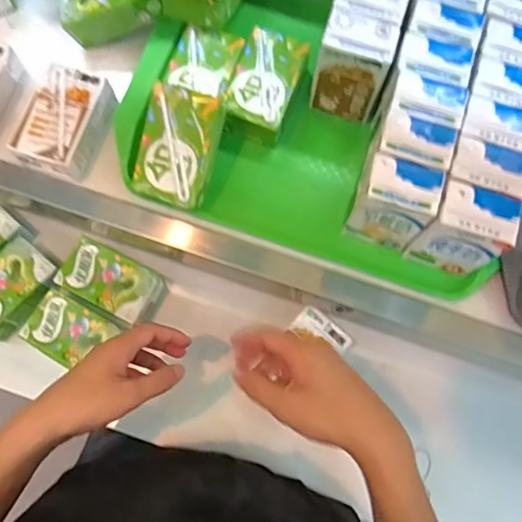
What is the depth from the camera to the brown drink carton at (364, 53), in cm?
51.7
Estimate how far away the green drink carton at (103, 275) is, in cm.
60.8
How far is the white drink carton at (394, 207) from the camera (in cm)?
47.7
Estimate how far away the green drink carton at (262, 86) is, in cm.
54.7
